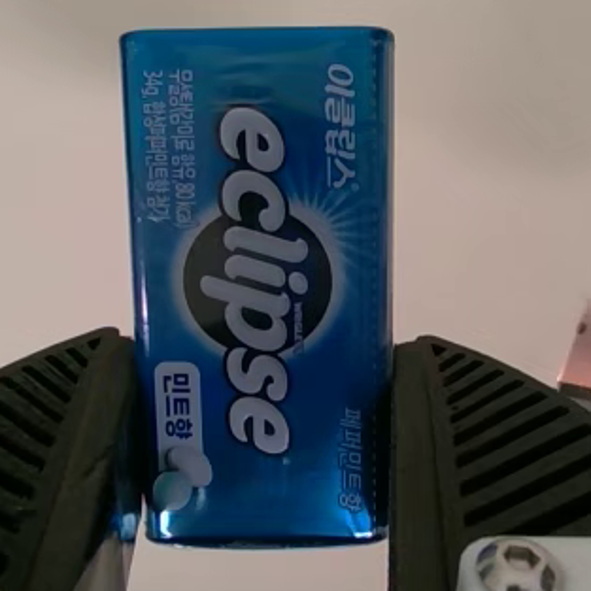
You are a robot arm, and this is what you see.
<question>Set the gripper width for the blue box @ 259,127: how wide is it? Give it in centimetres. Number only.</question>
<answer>3.8</answer>
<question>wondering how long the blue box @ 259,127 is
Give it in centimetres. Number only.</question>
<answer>7.6</answer>
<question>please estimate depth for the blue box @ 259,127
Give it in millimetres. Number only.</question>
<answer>104</answer>
